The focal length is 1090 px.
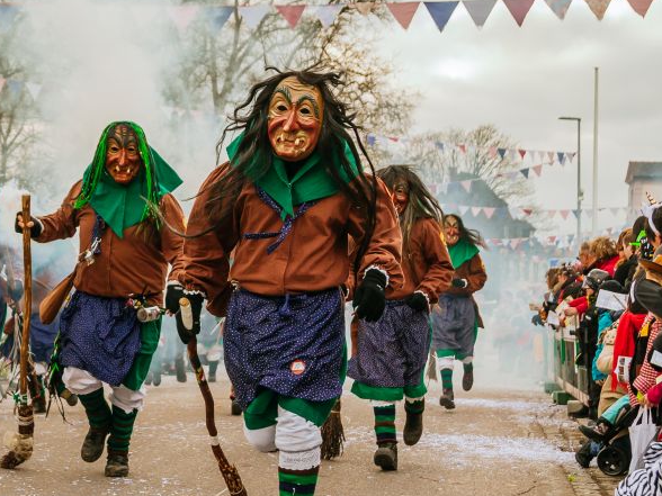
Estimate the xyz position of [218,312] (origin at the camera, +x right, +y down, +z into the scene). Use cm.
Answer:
(-53, 30, 514)

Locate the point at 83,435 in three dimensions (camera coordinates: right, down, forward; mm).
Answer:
(-1892, 1440, 8270)

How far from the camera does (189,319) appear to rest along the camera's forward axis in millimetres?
4769

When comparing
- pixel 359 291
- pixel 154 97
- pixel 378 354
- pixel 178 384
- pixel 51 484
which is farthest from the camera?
pixel 154 97

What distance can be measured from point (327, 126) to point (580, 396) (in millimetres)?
6597

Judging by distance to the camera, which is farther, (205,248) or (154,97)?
(154,97)

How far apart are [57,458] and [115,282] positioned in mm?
1330

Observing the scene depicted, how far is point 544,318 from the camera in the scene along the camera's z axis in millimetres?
14318

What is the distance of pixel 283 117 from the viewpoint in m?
4.76

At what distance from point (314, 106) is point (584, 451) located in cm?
288

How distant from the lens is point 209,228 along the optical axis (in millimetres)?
4860

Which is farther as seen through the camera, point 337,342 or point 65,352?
point 65,352

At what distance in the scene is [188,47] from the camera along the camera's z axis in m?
21.8

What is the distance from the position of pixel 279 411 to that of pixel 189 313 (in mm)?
596

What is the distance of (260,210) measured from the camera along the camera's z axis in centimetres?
478

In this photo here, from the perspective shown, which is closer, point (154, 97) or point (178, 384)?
point (178, 384)

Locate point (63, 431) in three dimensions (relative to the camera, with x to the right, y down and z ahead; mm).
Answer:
(-2116, 1453, 8542)

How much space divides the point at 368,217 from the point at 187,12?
27.5 ft

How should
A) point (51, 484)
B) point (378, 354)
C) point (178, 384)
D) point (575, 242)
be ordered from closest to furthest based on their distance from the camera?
point (51, 484) → point (378, 354) → point (178, 384) → point (575, 242)

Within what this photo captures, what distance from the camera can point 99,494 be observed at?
18.8 feet

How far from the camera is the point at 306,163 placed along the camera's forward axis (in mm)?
4821

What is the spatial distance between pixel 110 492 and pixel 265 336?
69.9 inches

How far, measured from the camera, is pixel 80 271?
6612 millimetres
